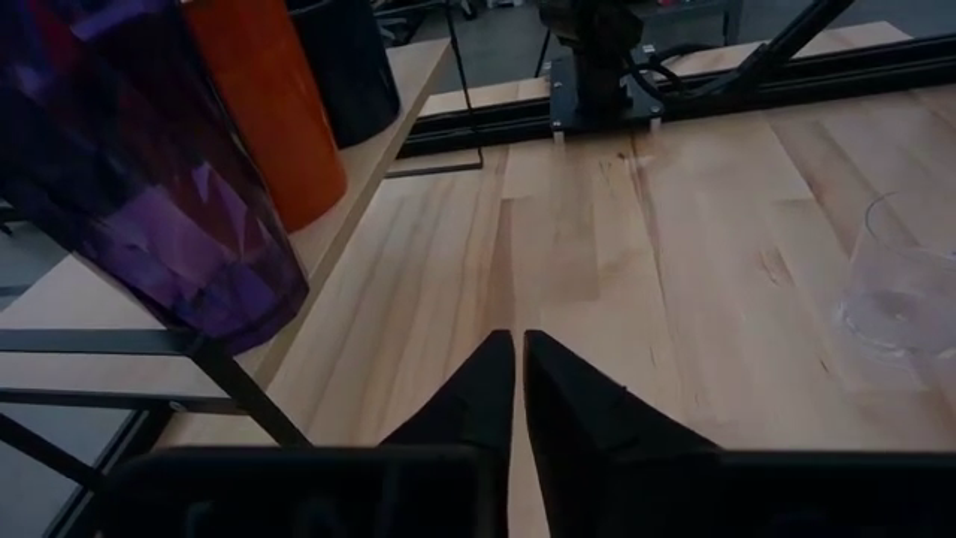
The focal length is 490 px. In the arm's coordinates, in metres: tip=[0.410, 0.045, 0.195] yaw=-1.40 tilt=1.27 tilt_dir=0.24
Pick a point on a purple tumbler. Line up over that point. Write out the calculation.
Purple tumbler: at (130, 177)
Spot straight below the gripper: below the image
Error right in the image ≈ -0.122 m
Error up in the image ≈ 0.072 m
Image right, in the arm's axes = (cos(yaw), sin(yaw)) = (cos(-1.40), sin(-1.40)) = (0.170, -0.985)
Image up, in the arm's axes = (-sin(yaw), cos(yaw)) = (0.985, 0.170)
Move = error right × image right + error up × image up = -0.122 × (0.170, -0.985) + 0.072 × (0.985, 0.170) = (0.050, 0.132) m
Target = tip + move = (0.410, 0.045) + (0.050, 0.132) = (0.460, 0.177) m
Length of the move = √(0.050² + 0.132²) = 0.141 m
Lined up before the move (within 0.02 m)? 0.141 ≥ 0.02, so no
